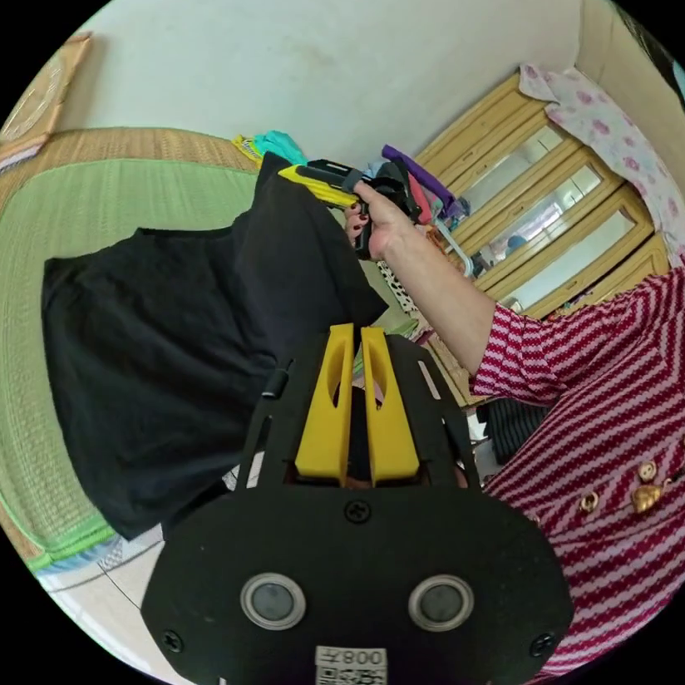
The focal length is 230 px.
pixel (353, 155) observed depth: 105.0 centimetres
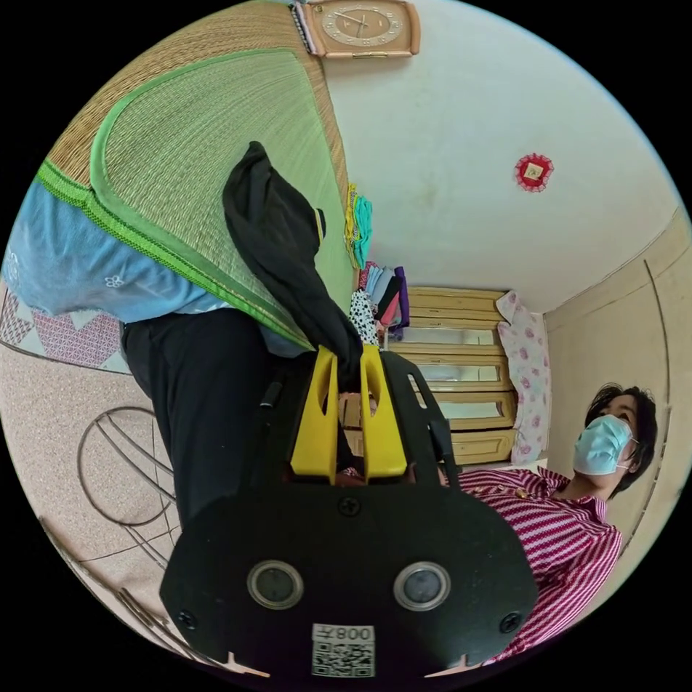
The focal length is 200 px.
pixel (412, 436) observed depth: 6.9 centimetres
